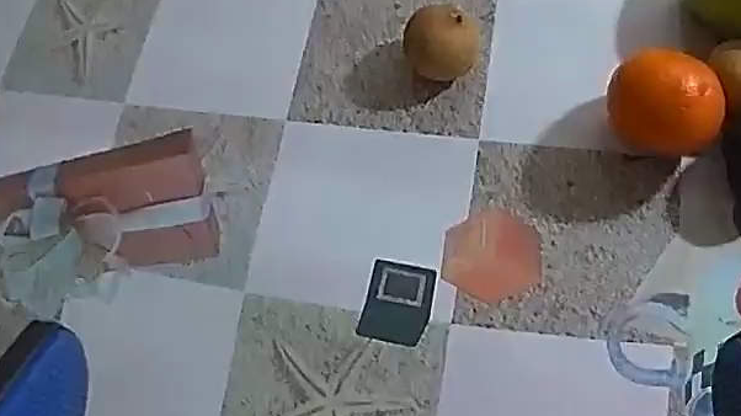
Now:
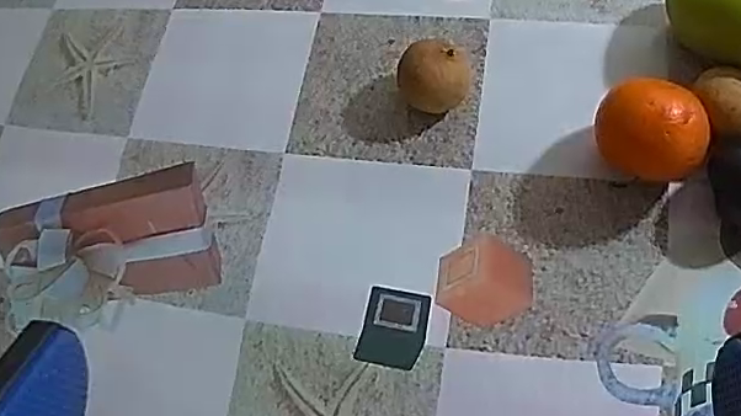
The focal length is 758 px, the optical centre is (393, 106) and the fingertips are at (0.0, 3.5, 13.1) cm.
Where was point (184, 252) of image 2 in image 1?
[181, 222]
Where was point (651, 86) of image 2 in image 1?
[666, 58]
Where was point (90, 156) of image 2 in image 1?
[86, 122]
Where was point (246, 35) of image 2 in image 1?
out of view
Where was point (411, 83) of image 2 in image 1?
[418, 49]
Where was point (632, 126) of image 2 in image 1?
[646, 98]
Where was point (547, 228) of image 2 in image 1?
[556, 201]
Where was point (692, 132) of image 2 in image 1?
[707, 105]
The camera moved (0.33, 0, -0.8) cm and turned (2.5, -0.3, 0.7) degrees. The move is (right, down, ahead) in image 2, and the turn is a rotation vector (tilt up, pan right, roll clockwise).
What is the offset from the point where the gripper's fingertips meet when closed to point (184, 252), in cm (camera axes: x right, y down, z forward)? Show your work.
In image 1: (181, 222)
Lens distortion: small
With the camera's turn undone = (181, 222) rotated by (-2.5, 0.3, -0.7) degrees = (185, 258)
Disparity in y = 258 − 252 = 6 px, too small to triangulate
Depth ≈ 25.6 cm
Right of the camera ≈ -7.4 cm
Down from the camera ≈ 5.2 cm
Offset = (right, down, depth) − fingertips = (-7.4, 5.2, 25.6) − (0.0, 3.5, 13.1) = (-7.4, 1.7, 12.5) cm
Would the fingertips close on that exact spot? no
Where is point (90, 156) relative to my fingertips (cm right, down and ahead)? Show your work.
In image 1: (86, 122)
Lens distortion: too large to triangulate
Depth ≈ 28.3 cm
Right of the camera ≈ -12.0 cm
Down from the camera ≈ 2.0 cm
Offset = (right, down, depth) − fingertips = (-12.0, 2.0, 28.3) − (0.0, 3.5, 13.1) = (-12.0, -1.5, 15.2) cm
Would the fingertips close on that exact spot? no
